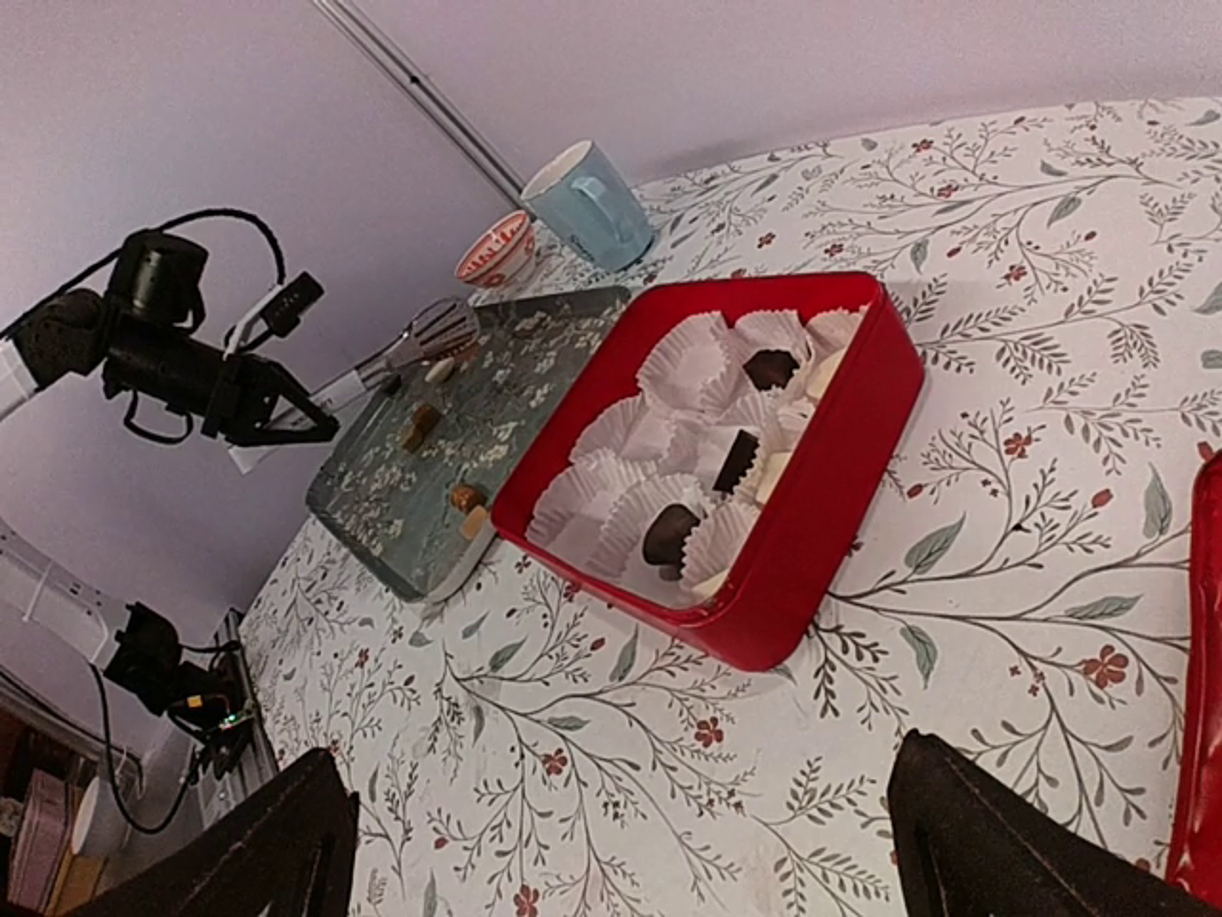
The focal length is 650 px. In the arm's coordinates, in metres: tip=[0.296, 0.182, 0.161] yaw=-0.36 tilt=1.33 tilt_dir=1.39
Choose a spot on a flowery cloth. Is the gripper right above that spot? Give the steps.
Flowery cloth: pixel (548, 759)
Where the gripper would land: (890, 873)
Gap right in the picture ≈ -0.157 m
Gap up in the picture ≈ 0.087 m
Picture right, in the arm's axes = (cos(yaw), sin(yaw)) = (cos(-0.36), sin(-0.36)) = (0.936, -0.352)
Picture up, in the arm's axes = (-sin(yaw), cos(yaw)) = (0.352, 0.936)
Move = gap right × picture right + gap up × picture up = -0.157 × (0.936, -0.352) + 0.087 × (0.352, 0.936) = (-0.116, 0.137) m
New position = tip + move = (0.296, 0.182) + (-0.116, 0.137) = (0.180, 0.319) m
Length of the move = √((-0.116)² + 0.137²) = 0.180 m
Lined up (within 0.02 m)? 0.180 ≥ 0.02, so no
